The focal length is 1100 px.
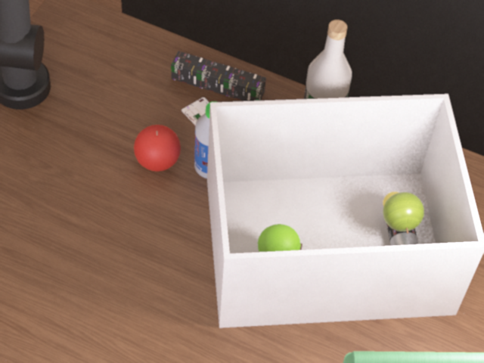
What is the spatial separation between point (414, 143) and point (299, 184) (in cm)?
21.9

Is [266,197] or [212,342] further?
[266,197]

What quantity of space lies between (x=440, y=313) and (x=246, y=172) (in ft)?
1.38

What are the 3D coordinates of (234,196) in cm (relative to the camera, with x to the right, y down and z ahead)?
(-1.4, 2.6, 196.8)

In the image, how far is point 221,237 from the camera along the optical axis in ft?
5.47

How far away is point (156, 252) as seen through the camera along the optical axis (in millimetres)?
1896

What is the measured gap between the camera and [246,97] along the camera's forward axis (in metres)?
2.09

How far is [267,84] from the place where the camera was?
2.13 meters

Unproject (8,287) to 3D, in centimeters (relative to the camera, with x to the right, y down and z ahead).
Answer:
(-39.1, 17.8, 184.2)

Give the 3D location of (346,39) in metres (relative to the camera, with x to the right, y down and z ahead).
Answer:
(0.227, -0.307, 2.380)

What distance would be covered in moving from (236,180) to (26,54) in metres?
0.43

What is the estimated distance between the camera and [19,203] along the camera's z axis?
1941 mm

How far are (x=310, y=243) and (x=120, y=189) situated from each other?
35.3 cm

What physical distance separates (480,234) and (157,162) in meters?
0.59

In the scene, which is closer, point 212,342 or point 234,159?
point 212,342

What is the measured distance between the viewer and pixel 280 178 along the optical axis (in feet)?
6.54

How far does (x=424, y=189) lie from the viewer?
199.2cm

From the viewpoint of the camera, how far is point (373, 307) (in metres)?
1.81

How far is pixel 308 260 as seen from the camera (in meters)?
1.66

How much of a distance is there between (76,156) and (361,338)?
0.61 meters
